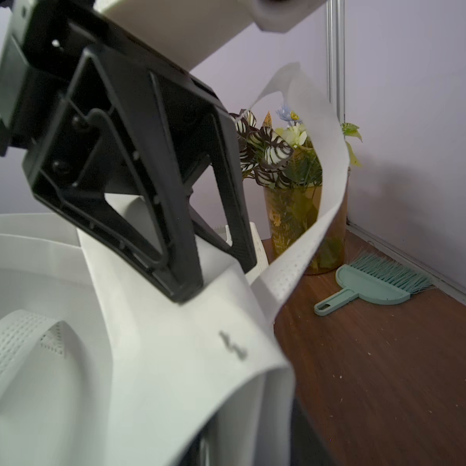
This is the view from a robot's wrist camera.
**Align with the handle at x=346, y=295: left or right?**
right

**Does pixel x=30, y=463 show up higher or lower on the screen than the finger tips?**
lower

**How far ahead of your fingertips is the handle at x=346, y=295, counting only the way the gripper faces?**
roughly 286 millimetres

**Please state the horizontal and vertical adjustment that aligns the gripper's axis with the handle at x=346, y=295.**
209 millimetres to the right; 190 millimetres down

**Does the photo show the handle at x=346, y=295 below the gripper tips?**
no

